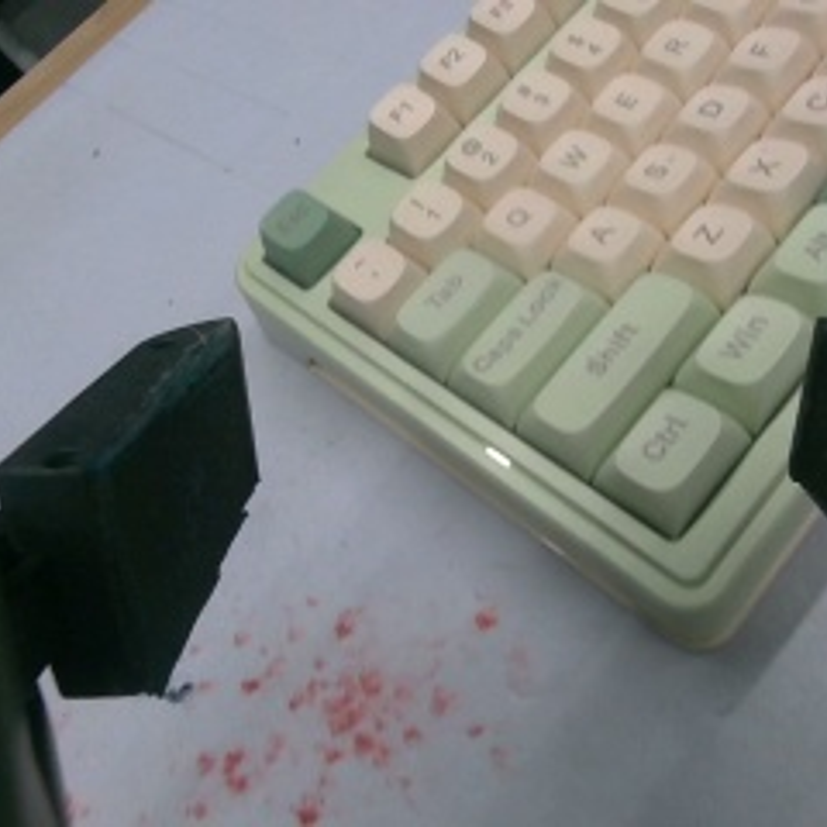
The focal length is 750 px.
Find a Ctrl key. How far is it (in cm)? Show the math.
Location: (687, 442)
Edges: (633, 511), (711, 410)
Apparent span = √((711 − 633)² + (511 − 410)²) = 128 px
Physical span ≈ 2.1 cm
Distance = focal length × physical span / apparent span = 750 × 2.1 / 128 = 12.3 cm
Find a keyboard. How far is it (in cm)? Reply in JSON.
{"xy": [649, 180], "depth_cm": 15.3}
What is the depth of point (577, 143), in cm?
16.4
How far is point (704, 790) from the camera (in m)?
0.124
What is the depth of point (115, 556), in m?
0.071
